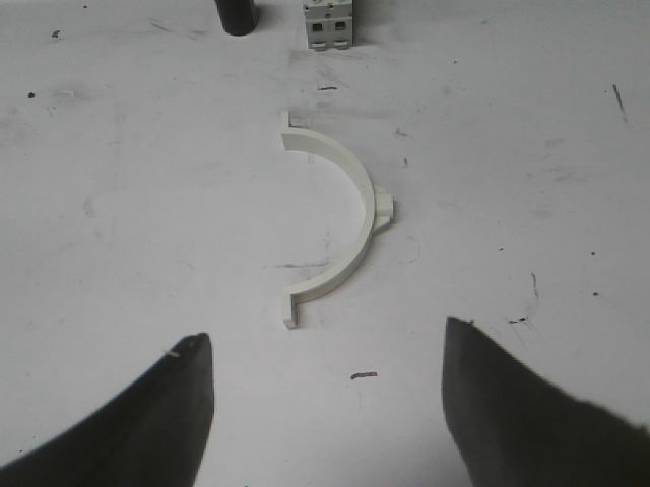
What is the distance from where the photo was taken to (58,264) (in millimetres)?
335

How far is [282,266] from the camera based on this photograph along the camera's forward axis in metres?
0.33

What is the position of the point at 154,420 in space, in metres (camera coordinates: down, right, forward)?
(0.031, -0.027, 0.082)

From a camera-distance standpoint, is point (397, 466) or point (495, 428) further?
point (397, 466)

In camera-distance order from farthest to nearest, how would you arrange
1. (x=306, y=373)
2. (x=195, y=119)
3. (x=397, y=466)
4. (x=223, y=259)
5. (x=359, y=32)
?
(x=359, y=32), (x=195, y=119), (x=223, y=259), (x=306, y=373), (x=397, y=466)

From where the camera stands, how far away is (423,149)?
0.35 m

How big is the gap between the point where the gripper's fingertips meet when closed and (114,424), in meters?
0.05

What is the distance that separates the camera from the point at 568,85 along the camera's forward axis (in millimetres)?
370

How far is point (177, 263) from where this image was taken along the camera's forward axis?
0.33 meters

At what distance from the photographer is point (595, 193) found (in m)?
0.33

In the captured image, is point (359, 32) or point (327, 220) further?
point (359, 32)

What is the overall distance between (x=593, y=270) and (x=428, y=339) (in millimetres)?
112

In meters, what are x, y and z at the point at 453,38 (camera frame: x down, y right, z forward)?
(-0.153, 0.104, 0.396)

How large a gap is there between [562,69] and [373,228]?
0.20 meters

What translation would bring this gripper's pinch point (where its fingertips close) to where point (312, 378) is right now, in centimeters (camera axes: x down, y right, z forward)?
(5.4, -0.9, 17.7)

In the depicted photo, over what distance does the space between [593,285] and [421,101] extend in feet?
0.56

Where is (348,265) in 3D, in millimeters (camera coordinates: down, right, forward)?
(20, 16, 303)

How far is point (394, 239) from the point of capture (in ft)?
1.07

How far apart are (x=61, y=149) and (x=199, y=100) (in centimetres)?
10.7

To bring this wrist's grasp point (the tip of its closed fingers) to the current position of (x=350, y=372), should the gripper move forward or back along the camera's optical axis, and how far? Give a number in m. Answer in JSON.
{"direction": "forward", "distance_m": 0.177}

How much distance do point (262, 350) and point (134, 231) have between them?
12.3 cm

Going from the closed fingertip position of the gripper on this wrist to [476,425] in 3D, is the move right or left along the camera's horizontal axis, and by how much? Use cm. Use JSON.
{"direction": "right", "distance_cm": 2.7}

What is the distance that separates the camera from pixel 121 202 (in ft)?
1.15

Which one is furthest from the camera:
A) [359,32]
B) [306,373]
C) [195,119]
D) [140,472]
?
[359,32]

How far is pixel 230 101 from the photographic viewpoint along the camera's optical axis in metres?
0.38

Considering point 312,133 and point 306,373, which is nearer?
point 306,373
